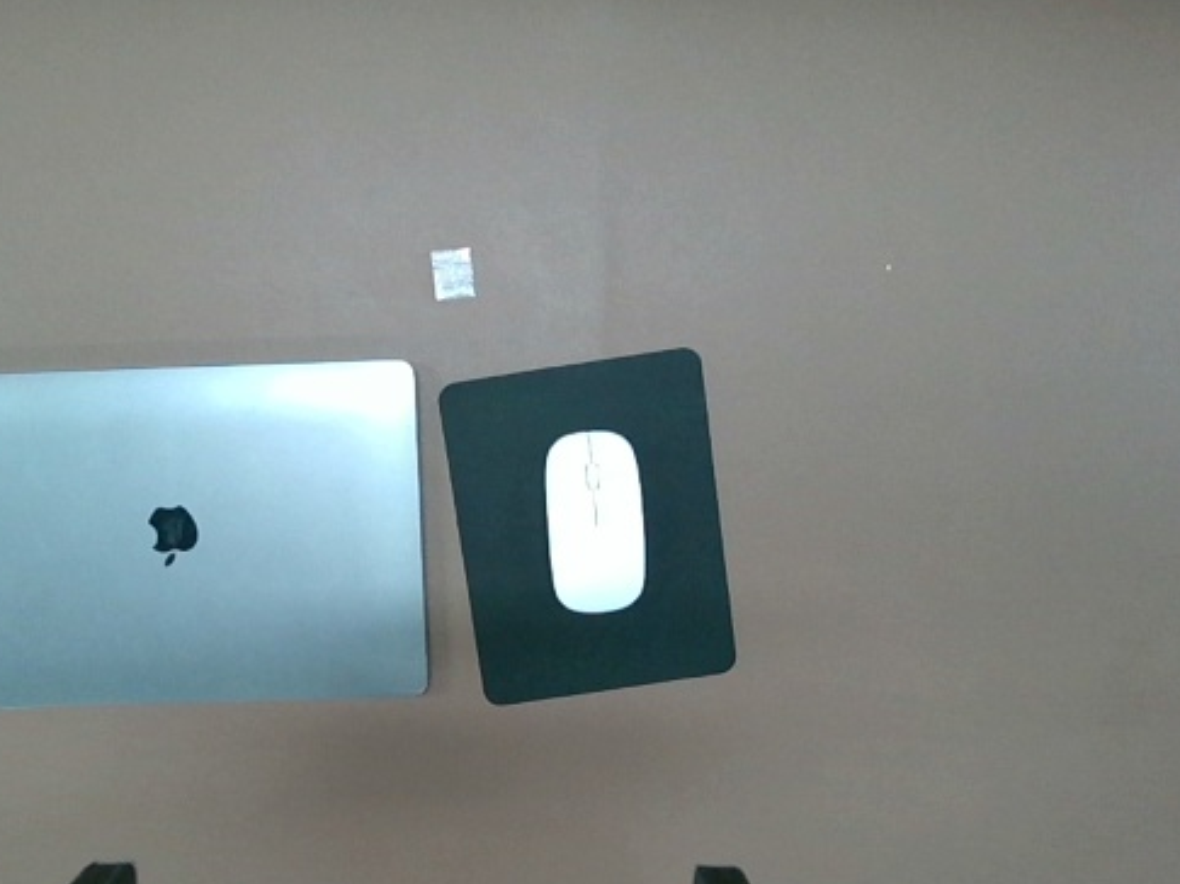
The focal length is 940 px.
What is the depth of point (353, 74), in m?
0.558
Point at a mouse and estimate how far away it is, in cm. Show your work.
Position in the image: (596, 511)
Endpoints: (589, 431), (602, 612)
Span in pixels = √((602 - 589)² + (612 - 431)²) = 181 px
Real span ≈ 11.5 cm
Depth = focal length · real span / span in pixels = 940 · 11.5 / 181 = 59.7 cm
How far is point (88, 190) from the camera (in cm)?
56.9
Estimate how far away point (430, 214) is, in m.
0.569
